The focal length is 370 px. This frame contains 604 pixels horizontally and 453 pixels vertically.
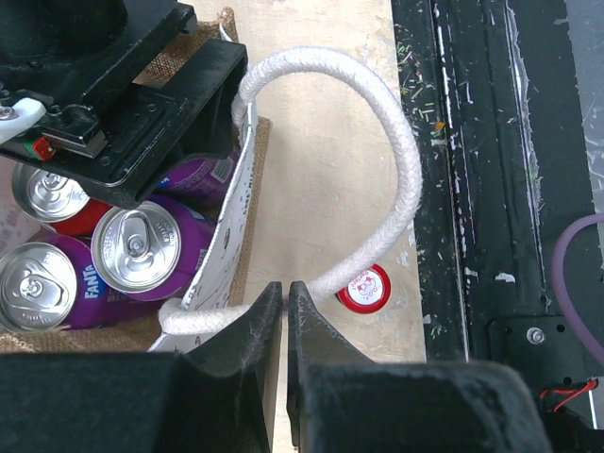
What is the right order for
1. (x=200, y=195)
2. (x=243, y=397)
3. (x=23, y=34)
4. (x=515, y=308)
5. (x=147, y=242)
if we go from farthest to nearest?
(x=515, y=308), (x=200, y=195), (x=147, y=242), (x=23, y=34), (x=243, y=397)

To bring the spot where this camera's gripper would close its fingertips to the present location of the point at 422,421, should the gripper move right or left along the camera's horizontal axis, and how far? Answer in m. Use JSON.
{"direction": "right", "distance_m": 0.018}

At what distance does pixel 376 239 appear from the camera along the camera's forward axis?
0.474 feet

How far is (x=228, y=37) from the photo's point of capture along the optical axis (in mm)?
200

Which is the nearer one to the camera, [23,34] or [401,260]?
[23,34]

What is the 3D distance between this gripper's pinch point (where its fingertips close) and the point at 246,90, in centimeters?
9.3

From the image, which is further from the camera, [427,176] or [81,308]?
[427,176]

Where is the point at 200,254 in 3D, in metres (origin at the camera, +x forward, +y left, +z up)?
(0.225, 0.065, -0.015)

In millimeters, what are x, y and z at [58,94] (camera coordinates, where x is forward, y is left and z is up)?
(122, 84, 45)

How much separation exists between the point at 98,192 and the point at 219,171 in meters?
0.124

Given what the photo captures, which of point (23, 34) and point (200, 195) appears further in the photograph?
point (200, 195)

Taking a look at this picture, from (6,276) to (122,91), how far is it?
0.503ft

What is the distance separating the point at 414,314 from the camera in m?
0.308

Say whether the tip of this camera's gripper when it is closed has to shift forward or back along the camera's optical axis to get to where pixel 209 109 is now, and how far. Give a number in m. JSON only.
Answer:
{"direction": "forward", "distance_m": 0.038}

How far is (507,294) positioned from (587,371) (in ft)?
0.269

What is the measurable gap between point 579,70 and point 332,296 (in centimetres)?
29.1

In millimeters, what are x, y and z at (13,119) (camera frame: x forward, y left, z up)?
(116, 94, 35)

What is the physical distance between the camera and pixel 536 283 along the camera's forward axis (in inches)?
11.78

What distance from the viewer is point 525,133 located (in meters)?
0.313

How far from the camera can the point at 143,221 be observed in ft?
0.696

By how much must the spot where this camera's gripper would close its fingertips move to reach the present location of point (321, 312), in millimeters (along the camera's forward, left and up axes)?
(165, -21, -46)

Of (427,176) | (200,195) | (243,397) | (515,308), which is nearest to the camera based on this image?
(243,397)

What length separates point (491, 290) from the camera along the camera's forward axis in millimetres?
303

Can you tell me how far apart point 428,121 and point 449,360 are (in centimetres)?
21.7

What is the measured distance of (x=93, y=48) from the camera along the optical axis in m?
0.133

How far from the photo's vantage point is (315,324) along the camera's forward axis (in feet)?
0.326

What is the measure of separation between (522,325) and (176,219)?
0.277 m
